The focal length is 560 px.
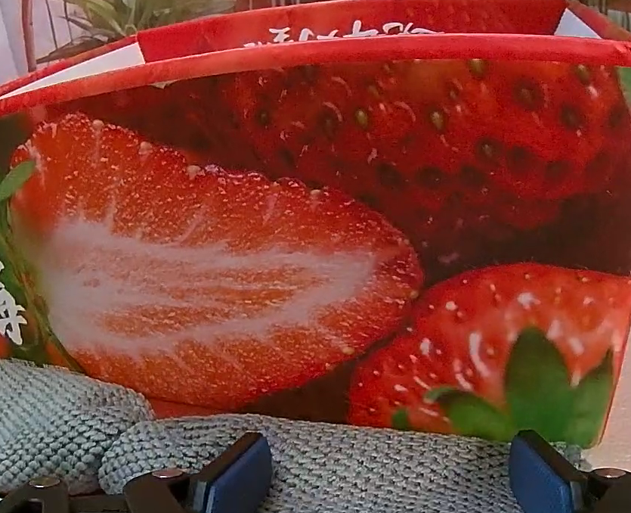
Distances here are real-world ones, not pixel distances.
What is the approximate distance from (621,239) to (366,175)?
0.066 metres

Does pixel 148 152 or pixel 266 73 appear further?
pixel 148 152

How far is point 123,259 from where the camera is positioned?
182mm

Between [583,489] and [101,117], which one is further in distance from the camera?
[101,117]

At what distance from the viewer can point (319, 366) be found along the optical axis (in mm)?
178

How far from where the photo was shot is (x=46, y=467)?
0.513 ft

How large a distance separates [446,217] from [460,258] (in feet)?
0.040

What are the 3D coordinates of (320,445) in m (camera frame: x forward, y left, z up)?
(0.142, -0.001, -0.049)

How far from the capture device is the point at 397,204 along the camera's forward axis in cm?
14.1

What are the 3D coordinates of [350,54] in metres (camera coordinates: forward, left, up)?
(0.126, -0.007, 0.047)

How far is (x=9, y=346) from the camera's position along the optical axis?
9.41 inches

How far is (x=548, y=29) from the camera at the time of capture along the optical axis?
29.6 cm

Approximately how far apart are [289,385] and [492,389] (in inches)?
2.66

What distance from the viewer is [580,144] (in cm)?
11.8

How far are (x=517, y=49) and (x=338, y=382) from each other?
0.378 feet

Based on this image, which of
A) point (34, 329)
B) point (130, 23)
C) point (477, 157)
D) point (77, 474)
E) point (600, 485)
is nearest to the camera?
point (600, 485)

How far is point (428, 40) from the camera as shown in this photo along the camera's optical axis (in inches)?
4.73

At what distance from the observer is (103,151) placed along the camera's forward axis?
0.536 ft

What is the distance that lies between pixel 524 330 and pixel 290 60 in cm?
9.4

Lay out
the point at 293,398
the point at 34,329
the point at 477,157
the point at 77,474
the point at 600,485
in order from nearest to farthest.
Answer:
1. the point at 600,485
2. the point at 477,157
3. the point at 77,474
4. the point at 293,398
5. the point at 34,329

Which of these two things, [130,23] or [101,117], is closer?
[101,117]

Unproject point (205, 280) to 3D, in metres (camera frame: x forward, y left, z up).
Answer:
(0.175, 0.035, -0.007)

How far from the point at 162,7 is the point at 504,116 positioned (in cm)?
60.0
